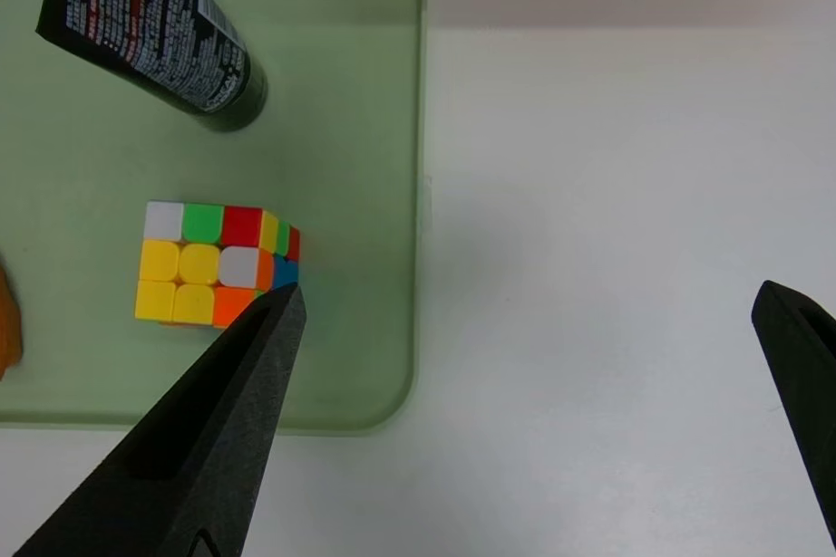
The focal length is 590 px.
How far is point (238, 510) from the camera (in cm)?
8.2
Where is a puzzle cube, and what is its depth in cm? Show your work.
Location: (219, 251)
Endpoints: (141, 259), (297, 272)
Apparent size = sqrt((297 - 141)**2 + (272 - 259)**2) = 157 px
True size ~ 7.2 cm
Depth = focal length * true size / apparent size = 590 * 7.2 / 157 = 27.1 cm
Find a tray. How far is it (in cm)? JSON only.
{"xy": [38, 148], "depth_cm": 32.8}
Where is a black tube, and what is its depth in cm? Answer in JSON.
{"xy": [163, 40], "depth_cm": 24.6}
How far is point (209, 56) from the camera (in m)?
0.27
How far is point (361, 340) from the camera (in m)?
0.32
